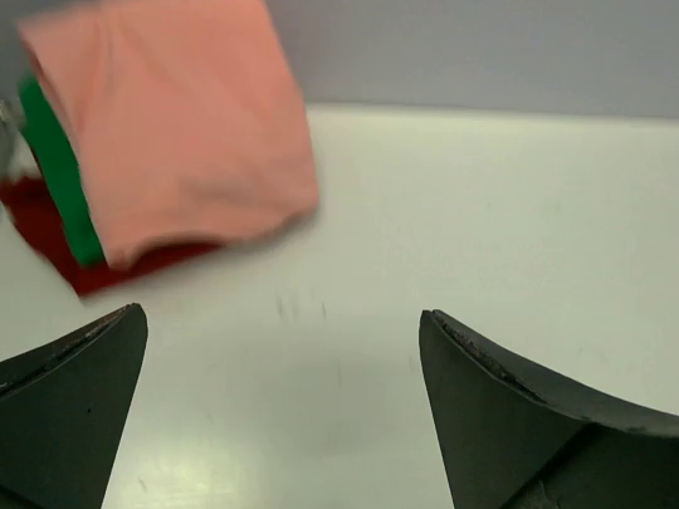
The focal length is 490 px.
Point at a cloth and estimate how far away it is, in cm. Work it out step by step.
Pixel: (171, 89)
Opposite edges: (76, 153), (290, 71)
Size in the image = sqrt((290 - 76)**2 + (153 - 71)**2) = 229 px
Actual size ~ 19.3 cm
Distance from the camera = focal length * actual size / size in the image = 490 * 19.3 / 229 = 41.3 cm
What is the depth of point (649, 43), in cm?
53.2
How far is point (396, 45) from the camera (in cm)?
51.4
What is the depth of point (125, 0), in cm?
42.0
